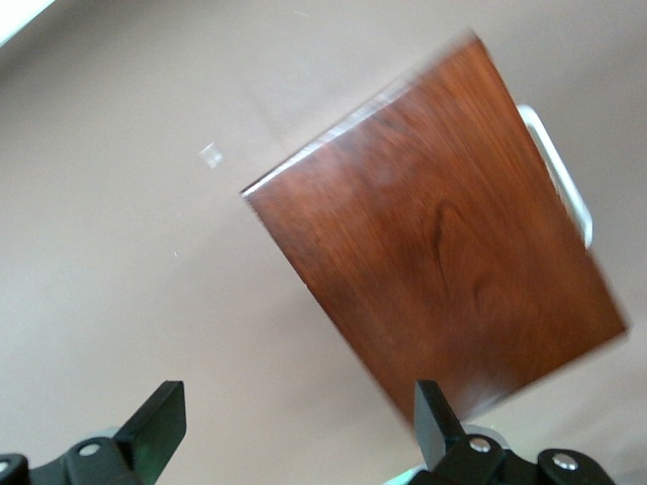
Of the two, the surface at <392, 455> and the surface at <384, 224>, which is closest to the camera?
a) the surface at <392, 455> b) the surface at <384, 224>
b

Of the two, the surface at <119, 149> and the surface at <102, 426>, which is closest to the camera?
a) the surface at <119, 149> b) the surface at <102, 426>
a

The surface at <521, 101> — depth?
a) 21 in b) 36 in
a

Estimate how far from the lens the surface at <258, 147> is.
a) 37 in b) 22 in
b

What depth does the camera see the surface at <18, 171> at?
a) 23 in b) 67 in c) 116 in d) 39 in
a

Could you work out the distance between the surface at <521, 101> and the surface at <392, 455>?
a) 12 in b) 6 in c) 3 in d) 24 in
d

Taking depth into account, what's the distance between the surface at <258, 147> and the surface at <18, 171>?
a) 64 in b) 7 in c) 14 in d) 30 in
c

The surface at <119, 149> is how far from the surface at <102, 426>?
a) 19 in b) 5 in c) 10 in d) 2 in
a

